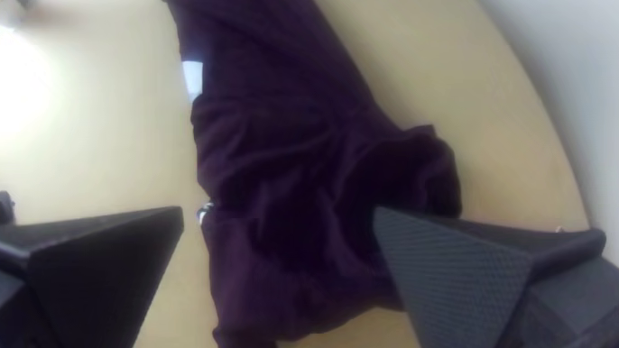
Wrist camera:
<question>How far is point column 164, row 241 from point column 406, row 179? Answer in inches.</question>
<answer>8.0 inches</answer>
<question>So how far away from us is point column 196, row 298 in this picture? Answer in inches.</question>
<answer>10.9 inches</answer>
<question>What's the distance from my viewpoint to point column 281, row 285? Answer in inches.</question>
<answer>9.0 inches</answer>
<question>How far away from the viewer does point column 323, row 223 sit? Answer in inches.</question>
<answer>9.8 inches</answer>
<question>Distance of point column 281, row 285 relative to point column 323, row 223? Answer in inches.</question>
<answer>2.4 inches</answer>
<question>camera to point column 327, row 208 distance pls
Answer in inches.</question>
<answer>9.9 inches</answer>
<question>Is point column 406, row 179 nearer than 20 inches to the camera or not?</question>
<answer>yes</answer>
